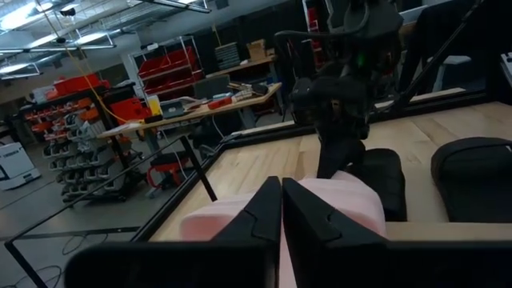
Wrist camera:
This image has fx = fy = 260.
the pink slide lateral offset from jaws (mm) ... right 73
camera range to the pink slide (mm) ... 255
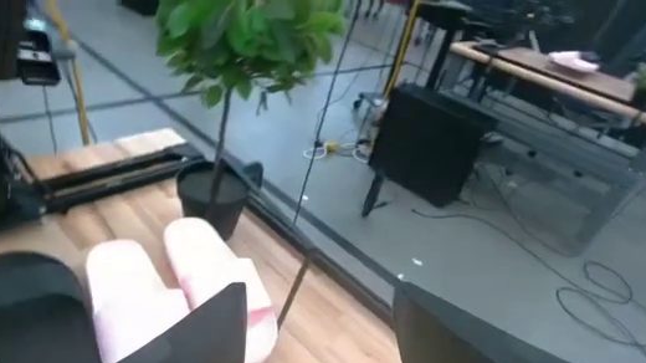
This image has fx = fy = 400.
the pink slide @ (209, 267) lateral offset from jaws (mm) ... left 107
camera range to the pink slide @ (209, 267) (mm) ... 482
